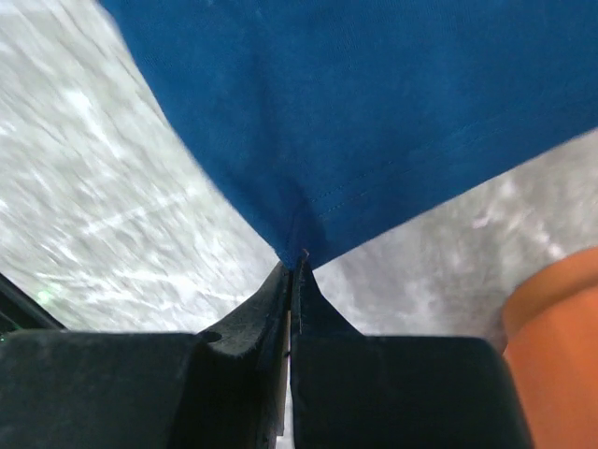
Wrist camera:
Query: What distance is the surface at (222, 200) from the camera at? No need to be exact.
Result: In camera coordinates, the surface at (222, 200) has a depth of 18 cm.
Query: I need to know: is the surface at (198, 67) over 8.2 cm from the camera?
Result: yep
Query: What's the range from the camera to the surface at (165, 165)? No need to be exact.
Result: The surface at (165, 165) appears at a camera distance of 17 cm.
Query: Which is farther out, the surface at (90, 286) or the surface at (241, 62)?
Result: Of the surface at (90, 286) and the surface at (241, 62), the one with the larger depth is the surface at (90, 286).
